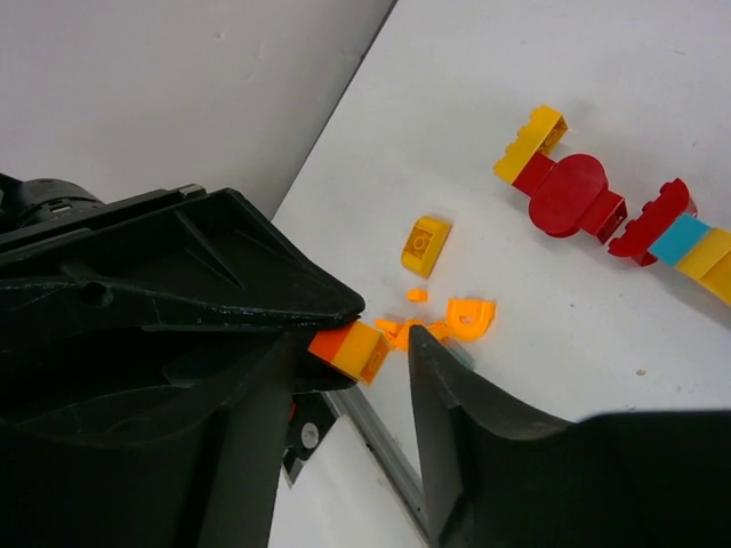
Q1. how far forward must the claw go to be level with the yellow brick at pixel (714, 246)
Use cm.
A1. I'd say 9.7 cm.

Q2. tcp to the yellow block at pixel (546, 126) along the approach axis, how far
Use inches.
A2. It's 8.9 in.

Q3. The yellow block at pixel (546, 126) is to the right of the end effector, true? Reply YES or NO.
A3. YES

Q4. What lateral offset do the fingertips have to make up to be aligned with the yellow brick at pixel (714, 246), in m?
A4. 0.206 m to the right.

